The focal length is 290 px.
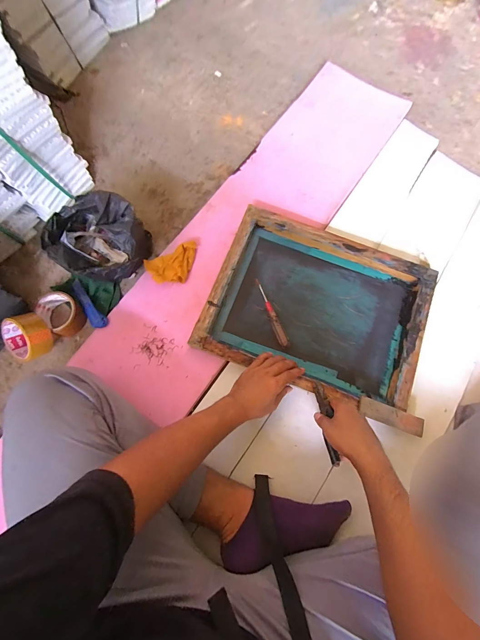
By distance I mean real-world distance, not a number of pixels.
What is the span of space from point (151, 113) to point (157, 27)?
0.306 metres

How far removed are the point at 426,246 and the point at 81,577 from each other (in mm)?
837

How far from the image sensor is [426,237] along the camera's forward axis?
2.288 feet

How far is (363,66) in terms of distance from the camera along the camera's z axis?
2.708 ft

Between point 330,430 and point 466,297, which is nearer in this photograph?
point 330,430

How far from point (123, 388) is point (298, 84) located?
93.4 centimetres

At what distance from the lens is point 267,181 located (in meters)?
0.721

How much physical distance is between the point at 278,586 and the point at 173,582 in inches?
5.95

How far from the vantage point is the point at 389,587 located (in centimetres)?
32.5

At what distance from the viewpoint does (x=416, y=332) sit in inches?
23.87

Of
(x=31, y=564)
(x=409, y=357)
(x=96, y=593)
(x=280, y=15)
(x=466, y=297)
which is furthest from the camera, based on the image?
(x=280, y=15)

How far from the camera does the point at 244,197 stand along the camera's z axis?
702mm

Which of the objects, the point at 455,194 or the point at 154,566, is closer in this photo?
the point at 154,566

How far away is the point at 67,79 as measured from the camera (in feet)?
2.550

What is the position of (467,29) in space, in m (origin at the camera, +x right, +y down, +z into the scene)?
(0.686, -0.873, 0.864)

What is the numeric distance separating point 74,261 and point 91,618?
1.691ft

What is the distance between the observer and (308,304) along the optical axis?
0.636 m

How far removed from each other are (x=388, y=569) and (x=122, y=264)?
601mm

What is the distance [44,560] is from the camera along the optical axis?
24.2 cm

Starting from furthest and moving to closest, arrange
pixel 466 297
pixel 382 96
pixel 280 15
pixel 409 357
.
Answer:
pixel 280 15
pixel 382 96
pixel 466 297
pixel 409 357

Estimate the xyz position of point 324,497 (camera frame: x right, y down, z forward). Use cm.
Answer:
(16.1, 33.9, 54.8)

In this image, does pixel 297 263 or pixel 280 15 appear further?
pixel 280 15

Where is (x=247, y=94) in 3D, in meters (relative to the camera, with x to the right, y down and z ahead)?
(0.022, -0.622, 0.794)
